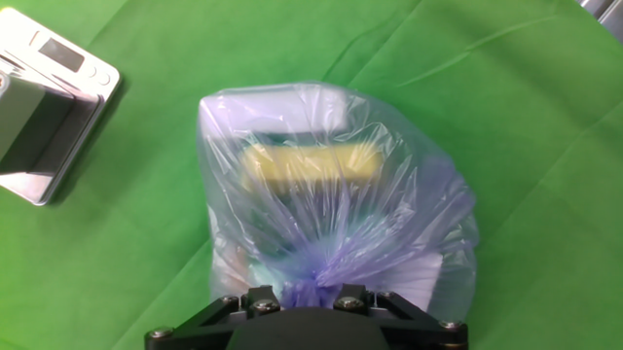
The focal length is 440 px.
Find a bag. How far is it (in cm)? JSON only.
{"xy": [341, 197], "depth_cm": 26.9}
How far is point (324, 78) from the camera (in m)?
0.373
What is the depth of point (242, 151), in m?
0.280
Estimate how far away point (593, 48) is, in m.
0.377
